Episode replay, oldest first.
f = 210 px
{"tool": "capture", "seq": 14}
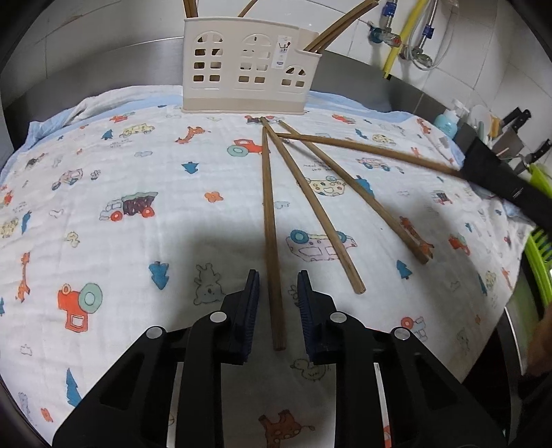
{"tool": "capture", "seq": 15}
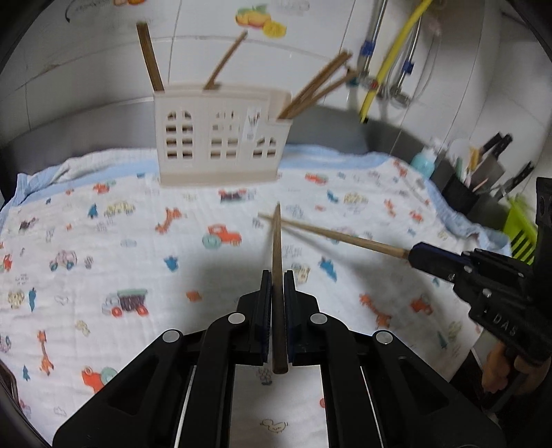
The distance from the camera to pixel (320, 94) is 0.234 metres.
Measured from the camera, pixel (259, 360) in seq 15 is 0.067 metres away.
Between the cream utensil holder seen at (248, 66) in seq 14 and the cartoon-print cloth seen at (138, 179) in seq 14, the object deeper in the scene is the cream utensil holder.
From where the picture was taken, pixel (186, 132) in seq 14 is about 0.218 metres away.
